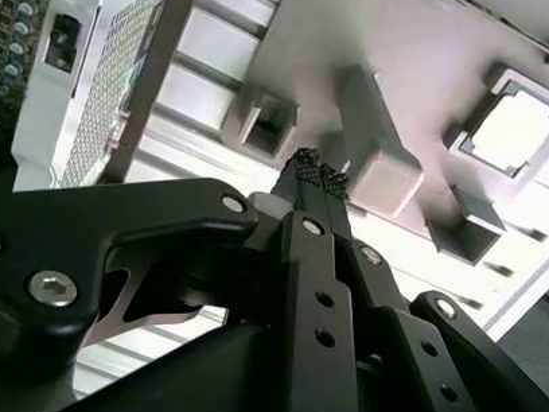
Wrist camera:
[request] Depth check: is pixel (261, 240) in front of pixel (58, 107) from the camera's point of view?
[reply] Yes
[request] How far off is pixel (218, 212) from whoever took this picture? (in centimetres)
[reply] 10.8 cm
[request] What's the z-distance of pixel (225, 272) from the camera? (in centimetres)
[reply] 11.0 cm
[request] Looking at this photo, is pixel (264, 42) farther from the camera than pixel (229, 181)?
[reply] No
